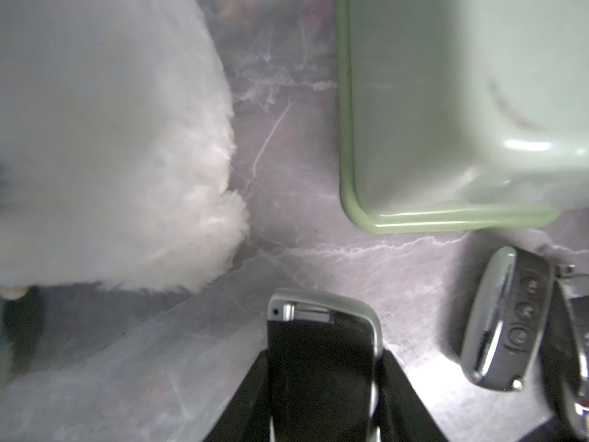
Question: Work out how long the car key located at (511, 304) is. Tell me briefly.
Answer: 6.4 cm, roughly.

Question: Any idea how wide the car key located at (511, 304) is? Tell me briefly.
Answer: Something like 3.4 cm.

